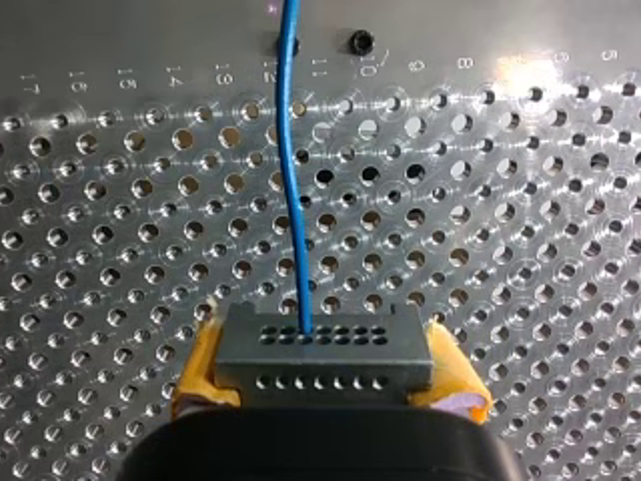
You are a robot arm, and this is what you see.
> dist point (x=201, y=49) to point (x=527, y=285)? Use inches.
7.1
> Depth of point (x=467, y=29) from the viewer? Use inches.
9.9
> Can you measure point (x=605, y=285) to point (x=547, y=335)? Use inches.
1.4
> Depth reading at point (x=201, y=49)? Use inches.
9.8
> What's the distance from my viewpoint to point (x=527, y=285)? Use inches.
11.1
